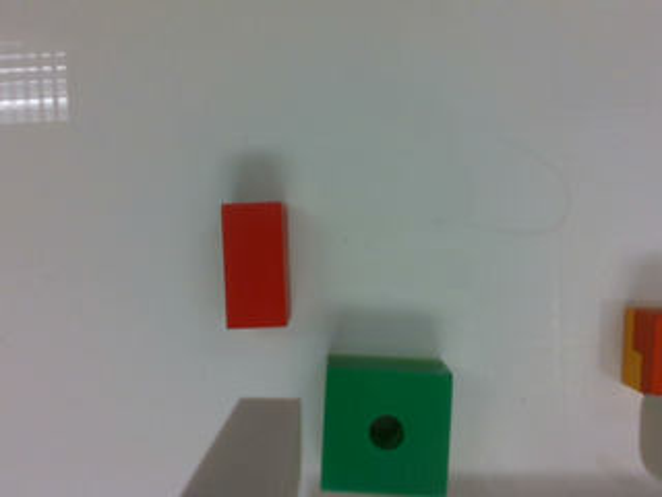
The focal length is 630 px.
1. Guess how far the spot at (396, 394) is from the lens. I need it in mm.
302 mm
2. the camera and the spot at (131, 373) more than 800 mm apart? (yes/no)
no
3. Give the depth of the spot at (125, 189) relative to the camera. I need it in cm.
32 cm
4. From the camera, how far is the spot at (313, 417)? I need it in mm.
331 mm
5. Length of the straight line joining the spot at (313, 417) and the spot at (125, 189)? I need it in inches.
6 in
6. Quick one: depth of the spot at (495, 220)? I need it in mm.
325 mm
